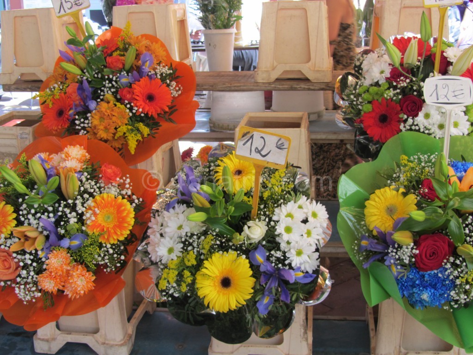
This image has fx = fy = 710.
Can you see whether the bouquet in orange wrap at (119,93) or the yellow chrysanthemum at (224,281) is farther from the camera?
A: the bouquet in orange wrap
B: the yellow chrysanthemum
A
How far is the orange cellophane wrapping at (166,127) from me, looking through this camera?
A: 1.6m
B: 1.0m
A
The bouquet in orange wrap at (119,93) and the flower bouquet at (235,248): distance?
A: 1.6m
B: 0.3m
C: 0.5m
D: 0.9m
C
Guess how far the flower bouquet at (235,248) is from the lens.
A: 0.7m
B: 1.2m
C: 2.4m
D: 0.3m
B
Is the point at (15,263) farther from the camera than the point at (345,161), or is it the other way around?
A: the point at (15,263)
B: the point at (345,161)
B
